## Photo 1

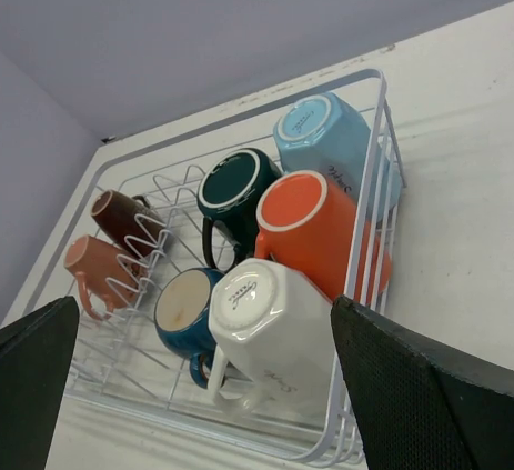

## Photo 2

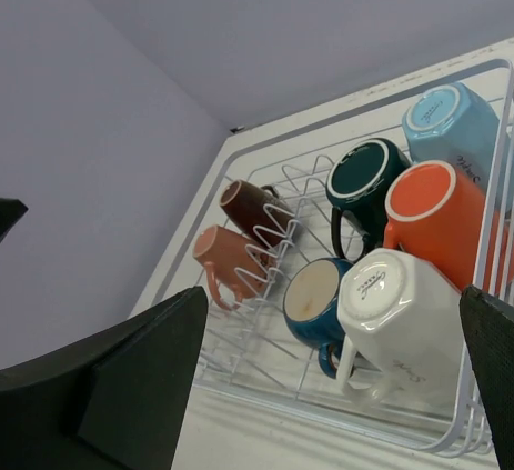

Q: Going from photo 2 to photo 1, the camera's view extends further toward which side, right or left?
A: right
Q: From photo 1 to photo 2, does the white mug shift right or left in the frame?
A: right
